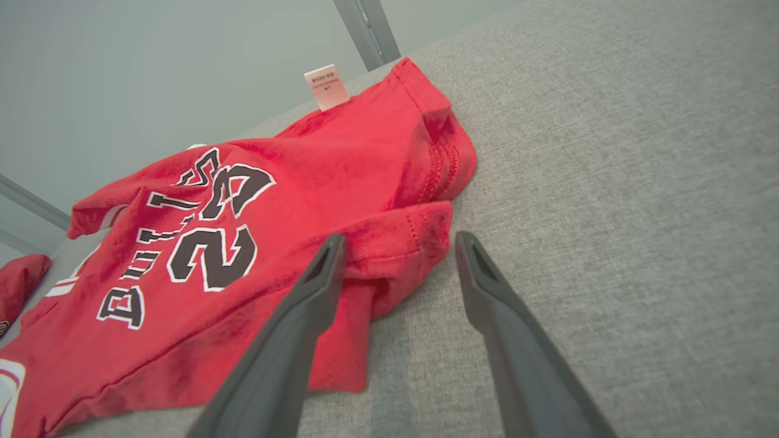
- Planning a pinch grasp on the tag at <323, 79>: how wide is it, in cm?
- That'd be about 2.5 centimetres.
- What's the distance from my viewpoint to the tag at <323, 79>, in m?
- Looks like 0.232 metres.
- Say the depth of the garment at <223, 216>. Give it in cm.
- Roughly 20.9 centimetres from the viewpoint.
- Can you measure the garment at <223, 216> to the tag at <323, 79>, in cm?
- Somewhere around 12.7 centimetres.
